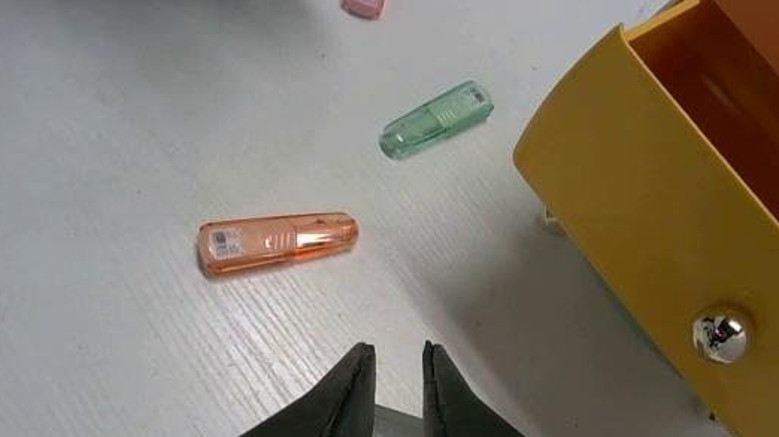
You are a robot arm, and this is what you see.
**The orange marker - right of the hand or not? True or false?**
False

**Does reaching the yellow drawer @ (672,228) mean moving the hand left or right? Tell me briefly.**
Confirmed: right.

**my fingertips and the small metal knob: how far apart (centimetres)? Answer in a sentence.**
The gap is 13.1cm.

